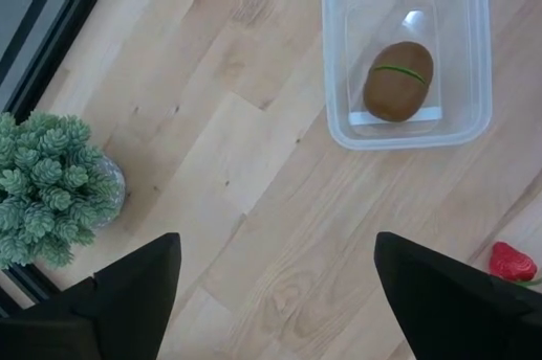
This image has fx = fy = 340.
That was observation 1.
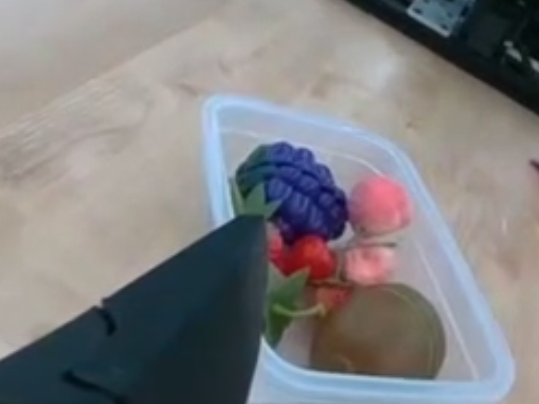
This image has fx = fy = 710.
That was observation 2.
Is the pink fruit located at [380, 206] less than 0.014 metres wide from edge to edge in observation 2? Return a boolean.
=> False
